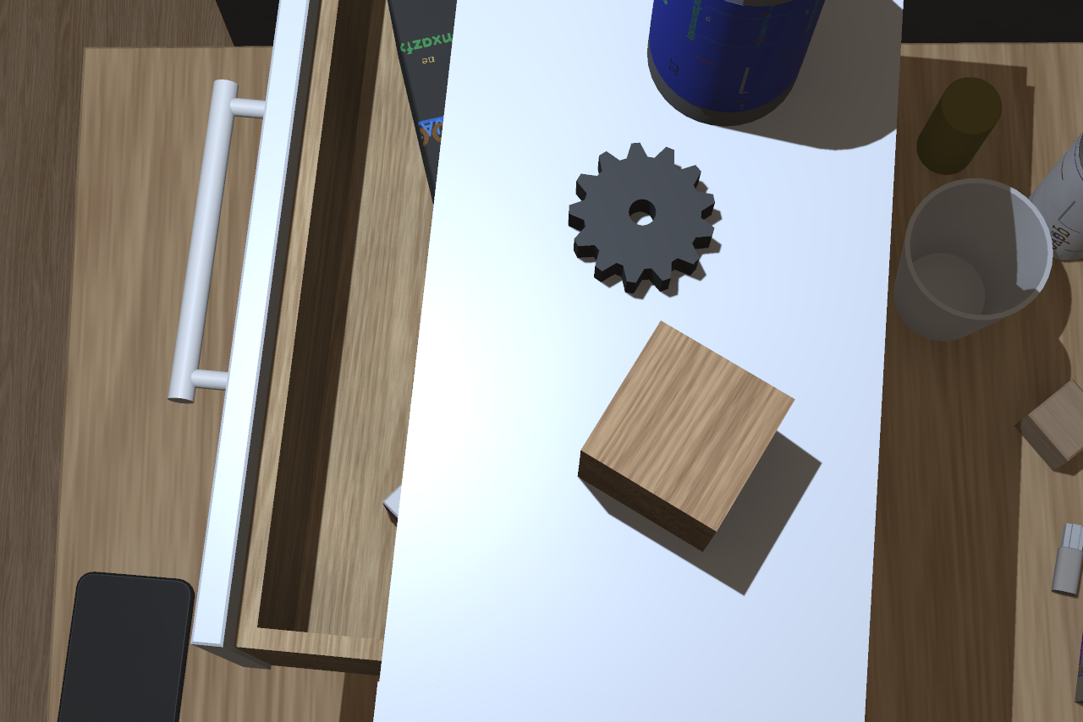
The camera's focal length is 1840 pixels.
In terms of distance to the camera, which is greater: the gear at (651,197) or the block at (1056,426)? The block
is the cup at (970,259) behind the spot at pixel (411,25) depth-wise Yes
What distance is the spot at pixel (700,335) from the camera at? ~68.8 cm
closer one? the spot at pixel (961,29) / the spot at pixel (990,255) The spot at pixel (990,255)
